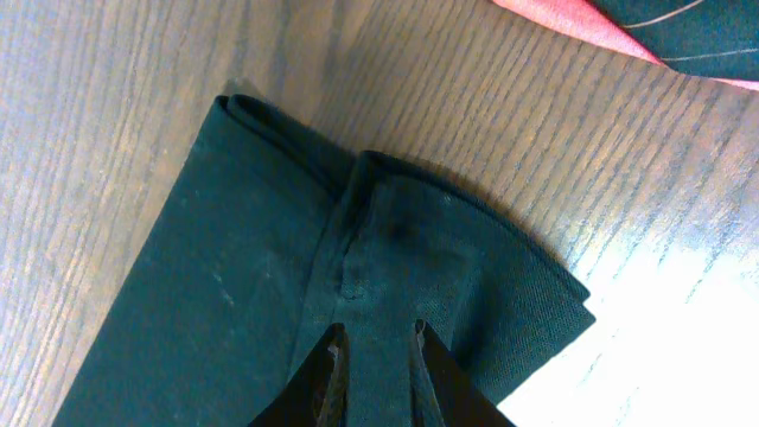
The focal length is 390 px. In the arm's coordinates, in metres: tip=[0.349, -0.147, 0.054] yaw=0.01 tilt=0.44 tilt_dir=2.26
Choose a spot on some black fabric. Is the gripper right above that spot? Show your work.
Black fabric: pixel (700, 34)
Going straight down, the gripper lands at: (419, 286)
Offset right in the picture ≈ 0.082 m
Offset up in the picture ≈ 0.084 m
Picture right, in the arm's axes = (cos(yaw), sin(yaw)) = (cos(0.01), sin(0.01)) = (1.000, 0.010)
Picture up, in the arm's axes = (-sin(yaw), cos(yaw)) = (-0.010, 1.000)
Move = offset right * picture right + offset up * picture up = 0.082 * (1.000, 0.010) + 0.084 * (-0.010, 1.000) = (0.081, 0.085) m
New position = tip + move = (0.349, -0.147) + (0.081, 0.085) = (0.430, -0.062) m
Distance to move = sqrt(0.081^2 + 0.085^2) = 0.117 m
Lined up (within 0.02 m)? 0.117 >= 0.02, so no
